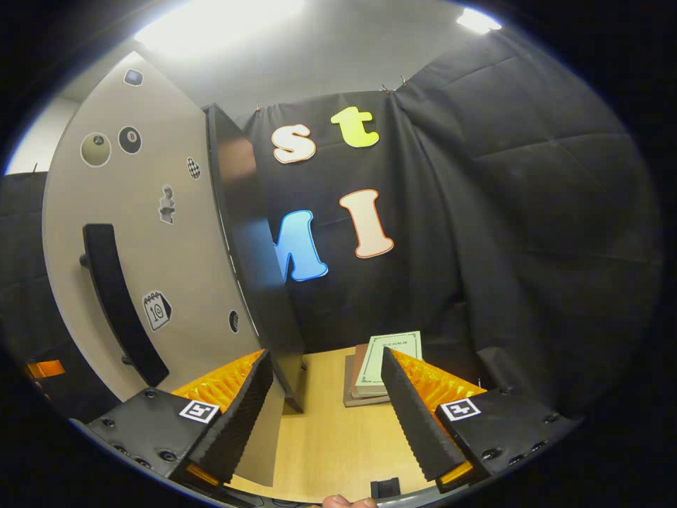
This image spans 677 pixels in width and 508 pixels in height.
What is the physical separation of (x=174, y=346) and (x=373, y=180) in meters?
0.923

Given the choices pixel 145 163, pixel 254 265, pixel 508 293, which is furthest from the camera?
pixel 508 293

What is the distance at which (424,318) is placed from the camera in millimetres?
910

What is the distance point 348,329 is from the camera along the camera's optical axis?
3.015 feet

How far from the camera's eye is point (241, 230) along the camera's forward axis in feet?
1.489

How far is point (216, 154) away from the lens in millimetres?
376

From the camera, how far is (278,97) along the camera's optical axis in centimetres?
88.2

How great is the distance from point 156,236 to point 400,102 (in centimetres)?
114.3

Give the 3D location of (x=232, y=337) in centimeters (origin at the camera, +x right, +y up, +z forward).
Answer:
(-18.1, -16.3, 33.1)

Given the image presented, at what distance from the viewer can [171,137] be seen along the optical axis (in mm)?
239

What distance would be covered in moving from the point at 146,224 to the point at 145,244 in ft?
0.092

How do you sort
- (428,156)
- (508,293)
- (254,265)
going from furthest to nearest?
(428,156) > (508,293) > (254,265)

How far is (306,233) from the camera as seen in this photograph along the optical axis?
0.876 meters

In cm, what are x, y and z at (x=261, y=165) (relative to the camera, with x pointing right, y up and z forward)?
(-31.7, 42.3, 83.6)

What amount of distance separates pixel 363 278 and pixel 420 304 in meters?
0.286

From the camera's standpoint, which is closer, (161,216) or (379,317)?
(161,216)

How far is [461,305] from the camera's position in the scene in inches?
31.94

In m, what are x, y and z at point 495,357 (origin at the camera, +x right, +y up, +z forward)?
(0.609, -0.437, 0.619)

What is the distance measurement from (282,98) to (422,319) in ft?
4.638

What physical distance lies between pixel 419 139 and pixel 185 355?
1.075 metres

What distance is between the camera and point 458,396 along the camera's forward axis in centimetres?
7.4

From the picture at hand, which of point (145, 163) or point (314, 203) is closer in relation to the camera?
point (145, 163)

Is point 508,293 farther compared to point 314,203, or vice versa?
point 314,203
